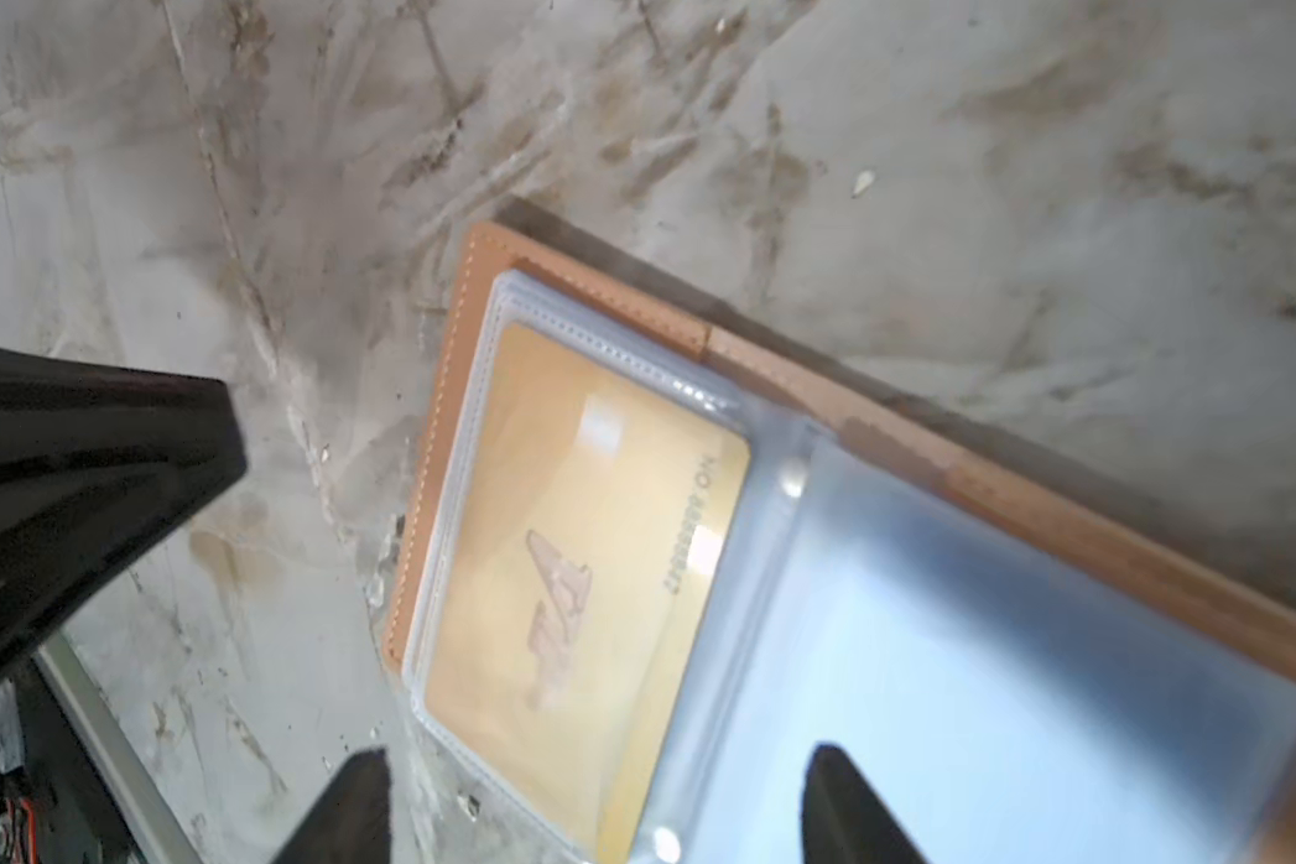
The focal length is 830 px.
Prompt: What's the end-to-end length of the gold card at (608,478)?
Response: 8.9 cm

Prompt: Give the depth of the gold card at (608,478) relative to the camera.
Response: 15.9 cm

